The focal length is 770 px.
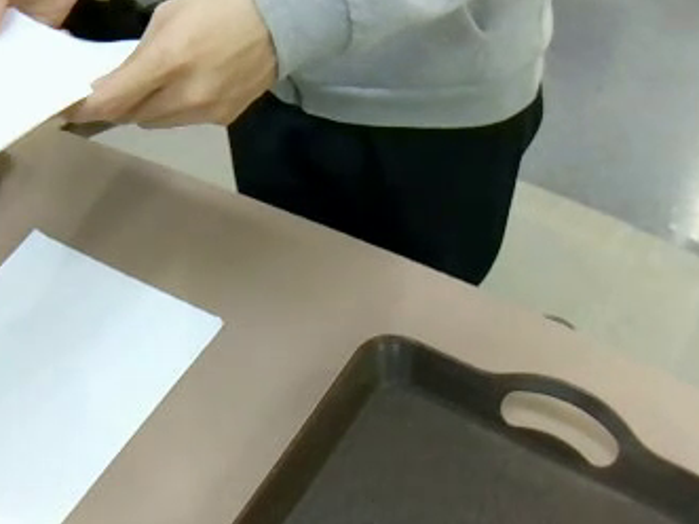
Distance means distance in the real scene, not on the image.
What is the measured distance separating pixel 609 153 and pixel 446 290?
5.196 feet

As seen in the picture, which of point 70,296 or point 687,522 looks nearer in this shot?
point 687,522

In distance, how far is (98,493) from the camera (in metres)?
0.476

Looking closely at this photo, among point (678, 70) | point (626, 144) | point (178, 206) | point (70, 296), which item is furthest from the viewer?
point (678, 70)

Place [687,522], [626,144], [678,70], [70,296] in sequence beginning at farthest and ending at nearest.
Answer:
[678,70]
[626,144]
[70,296]
[687,522]

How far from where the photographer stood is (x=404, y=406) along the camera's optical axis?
507 millimetres

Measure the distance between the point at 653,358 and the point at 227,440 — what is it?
1310 mm

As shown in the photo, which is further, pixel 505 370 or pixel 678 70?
pixel 678 70

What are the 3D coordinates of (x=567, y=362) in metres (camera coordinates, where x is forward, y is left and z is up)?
(0.531, -0.158, -0.068)

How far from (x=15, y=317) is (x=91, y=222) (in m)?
0.113

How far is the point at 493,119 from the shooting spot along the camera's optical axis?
731mm

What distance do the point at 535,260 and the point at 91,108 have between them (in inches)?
56.72

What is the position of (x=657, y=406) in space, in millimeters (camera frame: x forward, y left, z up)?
(505, -222, -96)

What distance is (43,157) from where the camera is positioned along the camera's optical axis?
27.95 inches

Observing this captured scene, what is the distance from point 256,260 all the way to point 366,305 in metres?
0.099

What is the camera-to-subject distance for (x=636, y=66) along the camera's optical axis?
225.1 centimetres

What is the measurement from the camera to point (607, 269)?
5.692 ft

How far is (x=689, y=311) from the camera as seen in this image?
1.652 metres

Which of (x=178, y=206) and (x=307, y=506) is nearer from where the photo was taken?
(x=307, y=506)

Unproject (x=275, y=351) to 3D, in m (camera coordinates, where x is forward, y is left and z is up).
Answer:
(0.547, 0.053, -0.065)

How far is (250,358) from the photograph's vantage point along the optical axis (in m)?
0.544

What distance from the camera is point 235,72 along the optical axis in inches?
18.06

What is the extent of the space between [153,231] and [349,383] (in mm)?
238
